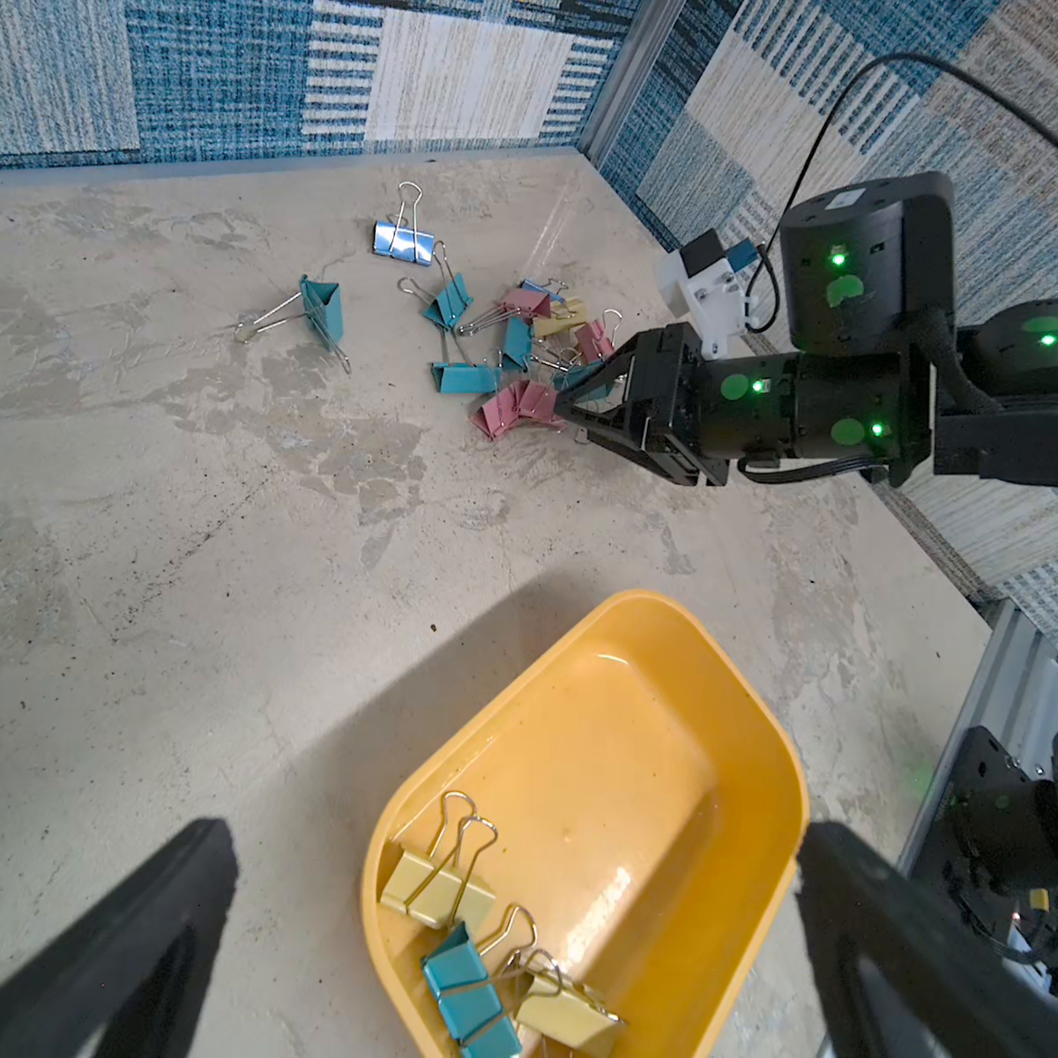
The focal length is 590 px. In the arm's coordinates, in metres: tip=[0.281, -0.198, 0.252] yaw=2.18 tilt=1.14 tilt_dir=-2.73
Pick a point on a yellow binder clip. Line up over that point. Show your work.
Yellow binder clip: at (435, 894)
Going straight down, the gripper lands at: (327, 928)
Error right in the picture ≈ 0.047 m
Error up in the picture ≈ 0.013 m
Picture right, in the arm's axes = (cos(yaw), sin(yaw)) = (cos(2.18), sin(2.18)) = (-0.572, 0.820)
Picture up, in the arm's axes = (-sin(yaw), cos(yaw)) = (-0.820, -0.572)
Move = error right * picture right + error up * picture up = 0.047 * (-0.572, 0.820) + 0.013 * (-0.820, -0.572) = (-0.038, 0.031) m
Target = tip + move = (0.281, -0.198) + (-0.038, 0.031) = (0.243, -0.167) m
Length of the move = sqrt((-0.038)^2 + 0.031^2) = 0.049 m
Lined up to begin with (within 0.02 m)? 0.049 >= 0.02, so no
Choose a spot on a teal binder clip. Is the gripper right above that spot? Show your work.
Teal binder clip: at (323, 306)
Going straight down, the gripper lands at: (327, 928)
Error right in the picture ≈ -0.072 m
Error up in the picture ≈ 0.338 m
Picture right, in the arm's axes = (cos(yaw), sin(yaw)) = (cos(2.18), sin(2.18)) = (-0.572, 0.820)
Picture up, in the arm's axes = (-sin(yaw), cos(yaw)) = (-0.820, -0.572)
Move = error right * picture right + error up * picture up = -0.072 * (-0.572, 0.820) + 0.338 * (-0.820, -0.572) = (-0.236, -0.252) m
Target = tip + move = (0.281, -0.198) + (-0.236, -0.252) = (0.045, -0.450) m
Length of the move = sqrt((-0.236)^2 + (-0.252)^2) = 0.345 m
Lined up (within 0.02 m)? 0.345 >= 0.02, so no
